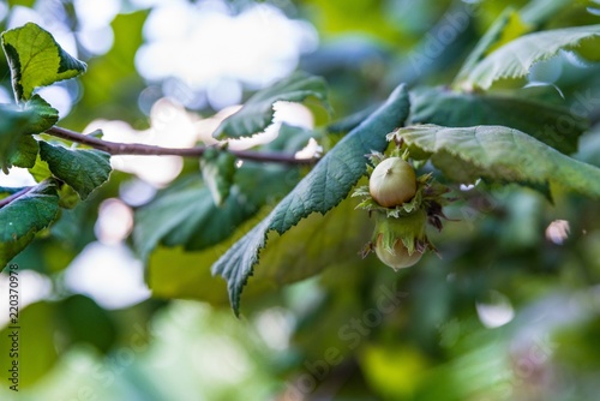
Estimate, in the real 3D scene, the distance from the dark green leaf at 316,191 to the nut shell at 393,183. Answer in m. Answer: 0.028
How far into the scene is the point at 12,229, counting from the camera? Answer in m. Answer: 0.345
So how much further back is the point at 347,243 than the nut shell at 393,183, then? Answer in m. Answer: 0.120
Any idea how far the point at 12,229 is from the point at 305,263? Answer in m. Answer: 0.151
